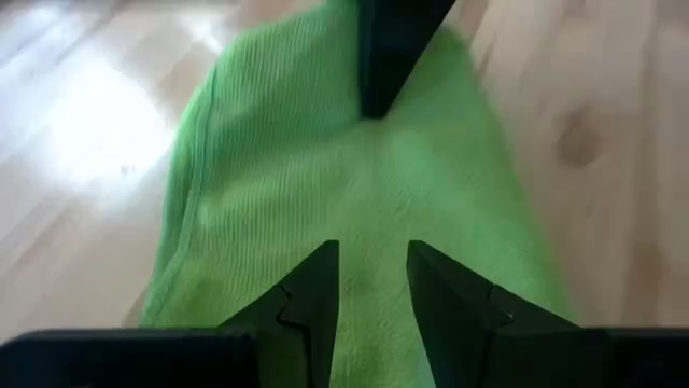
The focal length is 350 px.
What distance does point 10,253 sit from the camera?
16.7 cm

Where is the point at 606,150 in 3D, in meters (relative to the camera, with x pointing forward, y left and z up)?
(0.158, -0.119, 0.021)

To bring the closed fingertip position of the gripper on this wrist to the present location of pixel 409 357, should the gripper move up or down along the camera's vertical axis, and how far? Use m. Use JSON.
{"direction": "down", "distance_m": 0.037}

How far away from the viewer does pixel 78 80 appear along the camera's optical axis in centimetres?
23.5

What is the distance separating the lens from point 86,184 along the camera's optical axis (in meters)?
0.185

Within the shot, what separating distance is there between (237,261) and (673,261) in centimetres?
17.0

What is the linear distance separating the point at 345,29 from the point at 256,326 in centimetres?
14.1

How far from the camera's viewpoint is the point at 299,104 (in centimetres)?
16.3

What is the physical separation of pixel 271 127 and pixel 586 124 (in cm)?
15.1

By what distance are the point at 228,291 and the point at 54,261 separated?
0.093 meters

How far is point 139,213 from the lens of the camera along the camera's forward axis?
0.171 m

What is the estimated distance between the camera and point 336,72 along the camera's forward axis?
164 millimetres

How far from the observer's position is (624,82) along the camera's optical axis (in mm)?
178

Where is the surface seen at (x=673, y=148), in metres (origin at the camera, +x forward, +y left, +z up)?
(0.155, -0.147, 0.022)

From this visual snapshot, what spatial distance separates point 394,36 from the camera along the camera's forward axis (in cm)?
15.0

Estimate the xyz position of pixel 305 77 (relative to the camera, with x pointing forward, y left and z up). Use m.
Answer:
(0.161, 0.019, 0.055)

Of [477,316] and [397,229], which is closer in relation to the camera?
[477,316]

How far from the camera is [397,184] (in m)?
0.157

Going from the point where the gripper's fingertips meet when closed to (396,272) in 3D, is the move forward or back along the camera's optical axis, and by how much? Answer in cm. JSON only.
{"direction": "forward", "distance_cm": 2.7}

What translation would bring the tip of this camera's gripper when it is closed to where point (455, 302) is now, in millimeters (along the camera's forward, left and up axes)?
(-38, -12, -3)

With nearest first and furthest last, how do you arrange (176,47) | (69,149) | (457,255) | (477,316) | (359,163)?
1. (477,316)
2. (457,255)
3. (359,163)
4. (69,149)
5. (176,47)

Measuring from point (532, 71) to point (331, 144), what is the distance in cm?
11.9

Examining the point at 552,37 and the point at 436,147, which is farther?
the point at 552,37

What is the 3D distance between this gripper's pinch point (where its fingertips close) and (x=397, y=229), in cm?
3.8

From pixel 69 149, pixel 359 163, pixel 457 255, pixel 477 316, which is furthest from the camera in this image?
pixel 69 149

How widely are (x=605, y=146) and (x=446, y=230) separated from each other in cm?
8.9

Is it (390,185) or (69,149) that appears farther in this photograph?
(69,149)
